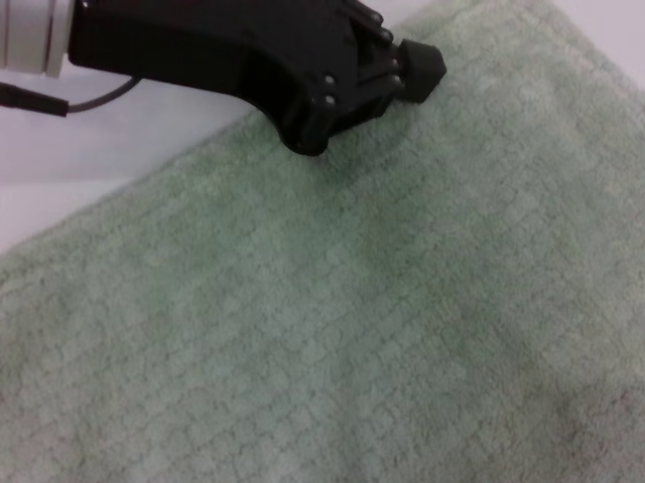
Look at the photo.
Operator: What is the Euclidean distance between the ribbed towel at (382, 321) and the point at (490, 434)?
Robot: 0.052 m
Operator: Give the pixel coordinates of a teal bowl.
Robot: No teal bowl visible
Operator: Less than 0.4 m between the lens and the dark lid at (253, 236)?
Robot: Can't see any dark lid
